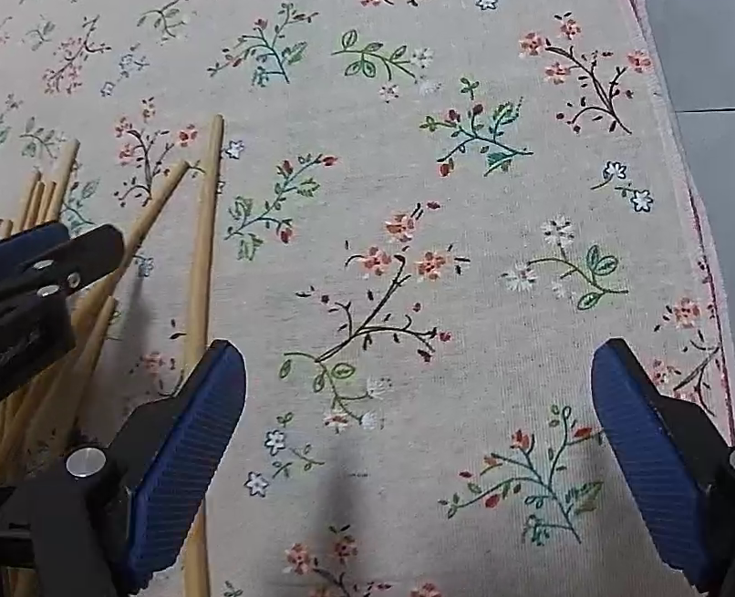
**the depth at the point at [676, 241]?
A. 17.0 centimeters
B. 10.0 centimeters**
A

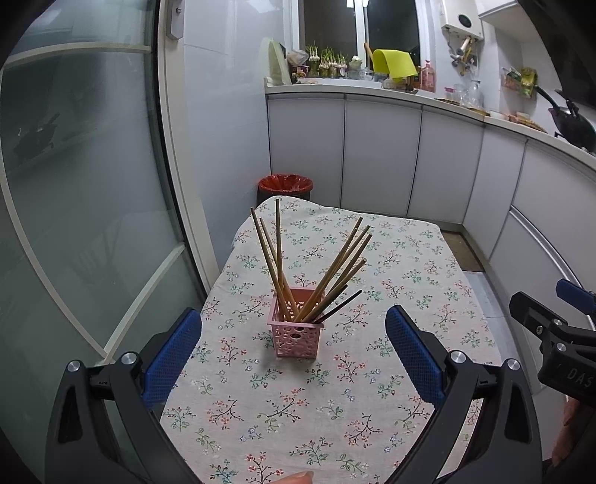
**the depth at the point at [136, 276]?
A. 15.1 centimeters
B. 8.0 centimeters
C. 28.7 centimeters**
C

